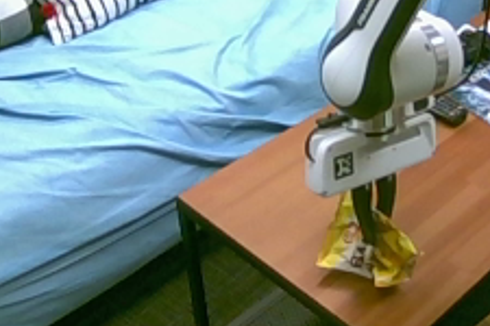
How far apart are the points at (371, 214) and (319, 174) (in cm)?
11.6
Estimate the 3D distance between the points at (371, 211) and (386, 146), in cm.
9.1
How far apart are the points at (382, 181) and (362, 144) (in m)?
0.077
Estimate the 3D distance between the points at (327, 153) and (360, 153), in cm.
5.6
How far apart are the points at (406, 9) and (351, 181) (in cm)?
29.7
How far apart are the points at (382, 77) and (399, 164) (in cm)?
25.2
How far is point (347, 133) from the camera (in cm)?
107.9
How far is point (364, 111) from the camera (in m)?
0.945
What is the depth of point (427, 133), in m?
1.166
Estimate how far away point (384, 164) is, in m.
1.127
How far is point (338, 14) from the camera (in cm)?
105.3
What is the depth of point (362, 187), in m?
1.121
